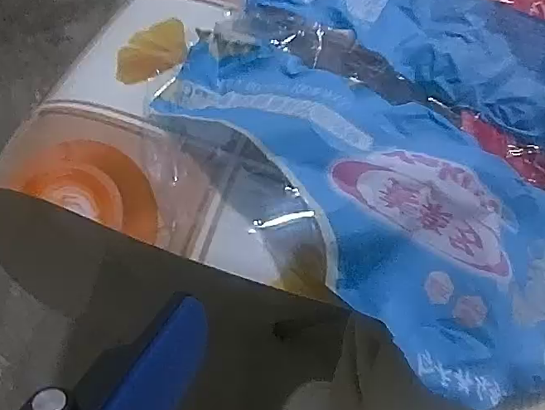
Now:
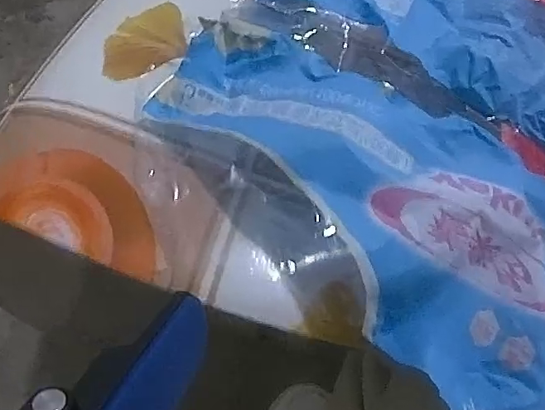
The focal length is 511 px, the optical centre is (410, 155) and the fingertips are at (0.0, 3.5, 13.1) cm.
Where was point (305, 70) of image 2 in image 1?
[283, 69]
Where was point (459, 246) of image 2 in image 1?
[409, 212]
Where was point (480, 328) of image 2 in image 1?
[435, 287]
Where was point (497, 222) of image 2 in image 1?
[446, 192]
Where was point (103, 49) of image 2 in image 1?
[117, 58]
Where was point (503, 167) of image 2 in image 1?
[456, 146]
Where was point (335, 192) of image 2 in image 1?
[301, 166]
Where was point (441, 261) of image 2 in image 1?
[395, 224]
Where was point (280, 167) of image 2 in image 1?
[258, 147]
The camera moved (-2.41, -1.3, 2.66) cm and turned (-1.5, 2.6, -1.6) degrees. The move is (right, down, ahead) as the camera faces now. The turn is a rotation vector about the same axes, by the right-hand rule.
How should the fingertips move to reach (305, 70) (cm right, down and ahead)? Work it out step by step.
Same point in image 1: (283, 69)
Lens distortion: small
With the camera's turn undone = (283, 69) rotated by (1.5, -2.6, 1.6) degrees = (260, 50)
Shift in x = 260 - 305 = -45 px
Pixels from centre = 260 - 410 = -150 px
Depth = (focal length · move right - pixels from centre · move ahead) / shift = (511 · (-2.41) - (-150) · 2.66) / (-45) = (-1231.51 - (-399)) / (-45) = -832.51 / (-45) = 18.5 cm
Right of the camera = (x - centre x) · depth / focal length = (305 - 410) · 18.5 / 511 = -3.8 cm
Down from the camera = (y - centre y) · depth / focal length = (70 - 155) · 18.5 / 511 = -3.1 cm
From the fingertips = (right, down, depth) - fingertips = (-3.8, -3.1, 18.5) - (0.0, 3.5, 13.1) = (-3.8, -6.6, 5.4) cm
Between the fingers? no
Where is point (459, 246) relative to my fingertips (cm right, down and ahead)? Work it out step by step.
Same point in image 1: (409, 212)
Lens distortion: small
With the camera's turn undone = (409, 212) rotated by (1.5, -2.6, 1.6) degrees = (384, 198)
Shift in x = 384 - 459 = -75 px
Pixels from centre = 384 - 410 = -26 px
Depth = (focal length · move right - pixels from centre · move ahead) / shift = (511 · (-2.41) - (-26) · 2.66) / (-75) = (-1231.51 - (-69.16)) / (-75) = -1162.35 / (-75) = 15.5 cm
Right of the camera = (x - centre x) · depth / focal length = (459 - 410) · 15.5 / 511 = 1.5 cm
Down from the camera = (y - centre y) · depth / focal length = (246 - 155) · 15.5 / 511 = 2.8 cm
From the fingertips = (right, down, depth) - fingertips = (1.5, 2.8, 15.5) - (0.0, 3.5, 13.1) = (1.5, -0.7, 2.4) cm
Between the fingers? no
